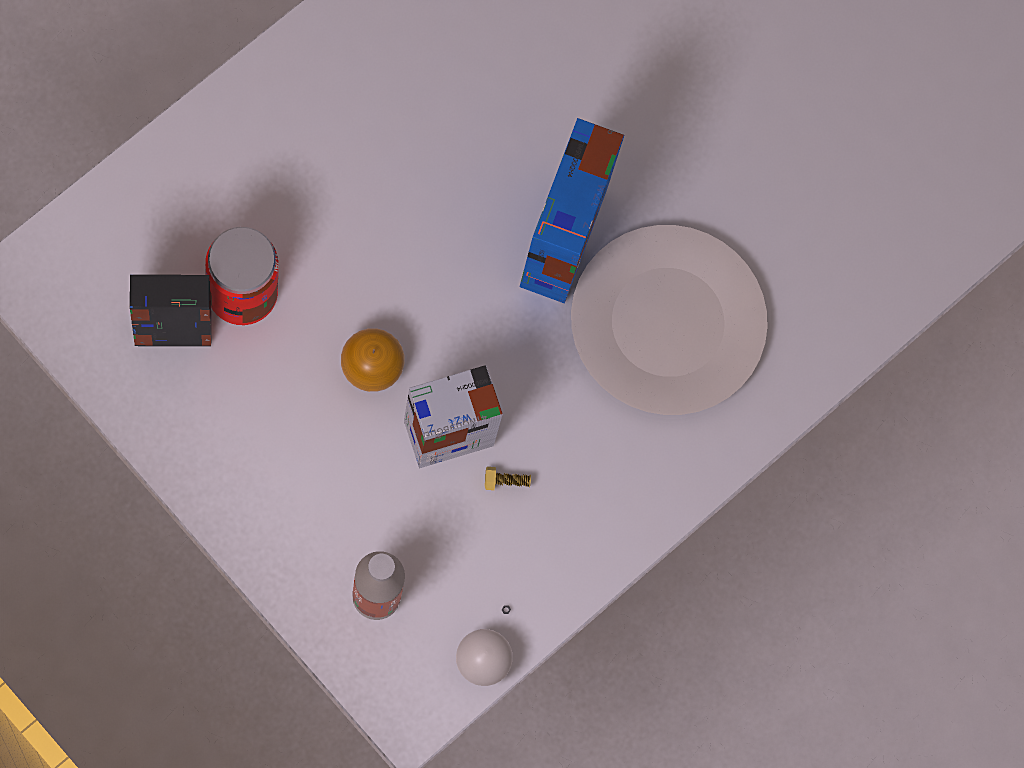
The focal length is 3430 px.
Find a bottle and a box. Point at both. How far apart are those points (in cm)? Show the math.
Bottle: at (378, 585), depth: about 391.8 cm
Box: at (452, 416), depth: about 396.2 cm
Offset in the image plane: about 21.0 cm
Depth offset = 396.2 - 391.8 = 4.4 cm
Total distance = sqrt(offset in the image plane^2 + depth offset^2) = sqrt(21.0^2 + 4.4^2) = 21.5 cm
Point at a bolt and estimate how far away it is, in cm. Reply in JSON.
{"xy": [504, 479], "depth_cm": 409.4}
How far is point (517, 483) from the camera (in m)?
4.096
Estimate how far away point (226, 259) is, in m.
4.009
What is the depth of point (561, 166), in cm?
399.7
